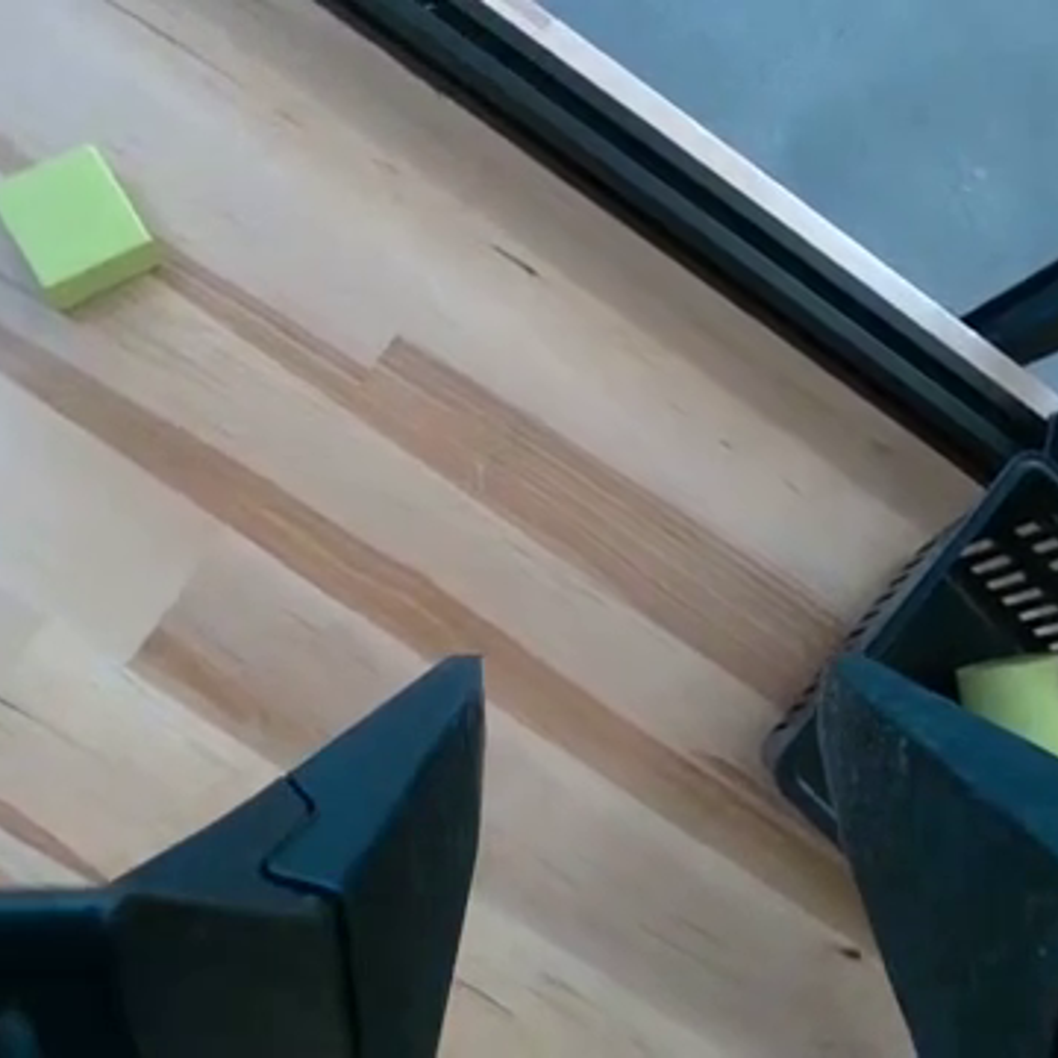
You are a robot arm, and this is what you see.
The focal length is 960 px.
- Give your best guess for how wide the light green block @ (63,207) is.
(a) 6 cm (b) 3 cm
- b
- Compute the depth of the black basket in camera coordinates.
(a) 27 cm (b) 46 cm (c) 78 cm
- a
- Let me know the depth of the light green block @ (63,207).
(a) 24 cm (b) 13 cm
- a
